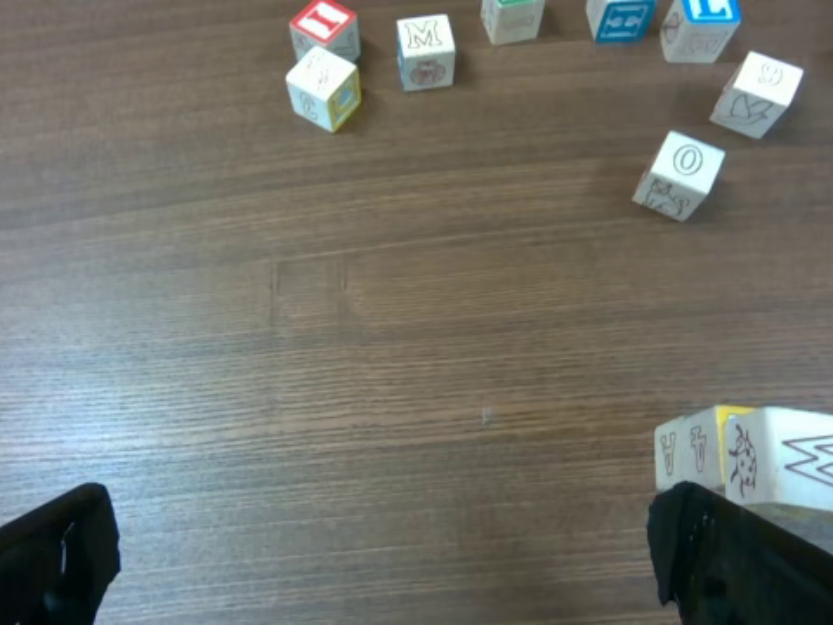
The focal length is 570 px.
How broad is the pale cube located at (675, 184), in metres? 0.030 meters
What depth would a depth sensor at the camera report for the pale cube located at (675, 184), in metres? 0.286 meters
